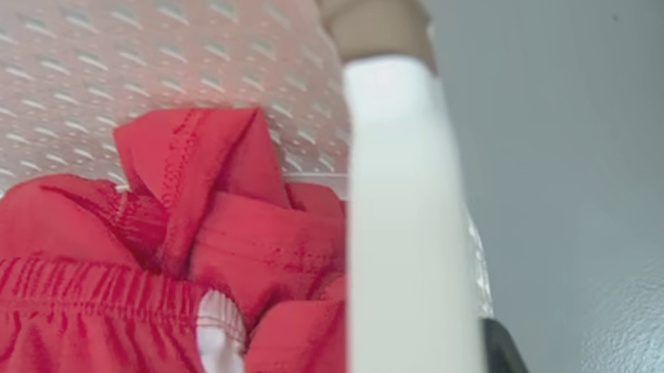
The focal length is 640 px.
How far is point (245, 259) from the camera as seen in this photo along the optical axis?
0.526 ft

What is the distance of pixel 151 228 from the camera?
17.1cm

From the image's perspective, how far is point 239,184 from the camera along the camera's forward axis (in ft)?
0.551

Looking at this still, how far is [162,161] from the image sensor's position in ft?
0.554

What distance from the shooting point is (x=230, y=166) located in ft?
0.552
